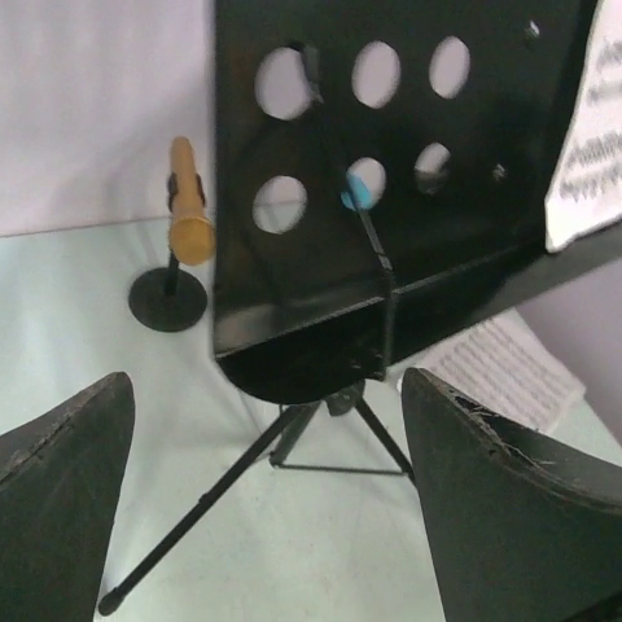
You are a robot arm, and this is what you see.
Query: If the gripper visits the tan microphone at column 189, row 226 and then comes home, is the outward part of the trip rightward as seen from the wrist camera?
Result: No
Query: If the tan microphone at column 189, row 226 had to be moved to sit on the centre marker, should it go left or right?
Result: Right
